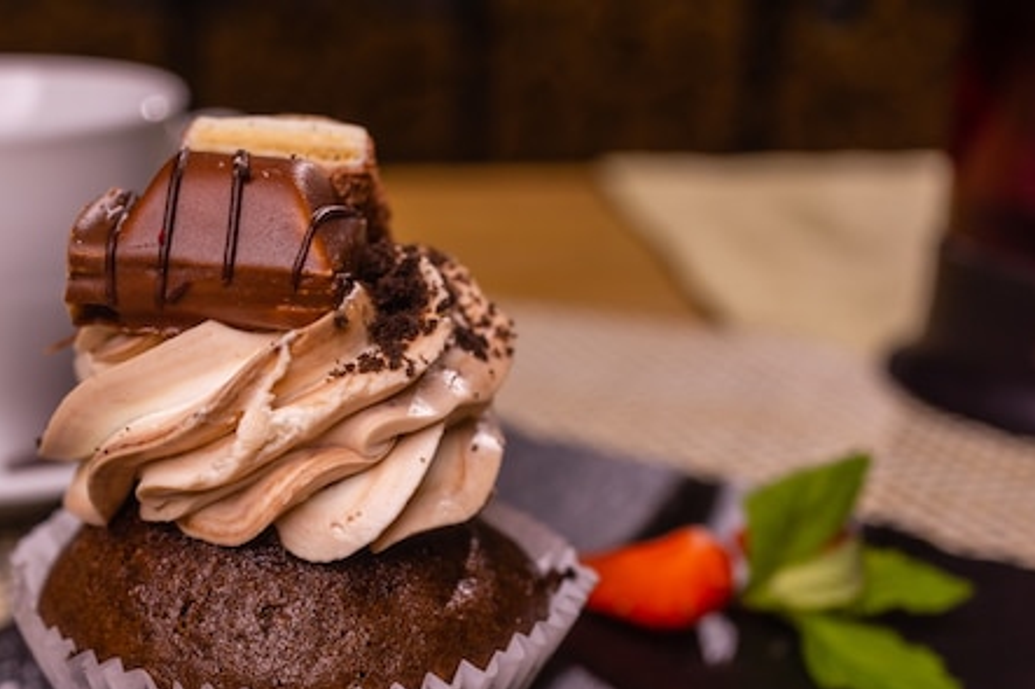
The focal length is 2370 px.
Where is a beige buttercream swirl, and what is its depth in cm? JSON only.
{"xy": [293, 423], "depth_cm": 31.3}
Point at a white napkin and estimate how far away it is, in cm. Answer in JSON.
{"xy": [795, 237], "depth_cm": 64.8}
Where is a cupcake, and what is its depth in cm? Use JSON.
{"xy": [281, 524], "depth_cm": 32.4}
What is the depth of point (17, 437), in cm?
45.6
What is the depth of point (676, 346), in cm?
55.5
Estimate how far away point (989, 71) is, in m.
0.50
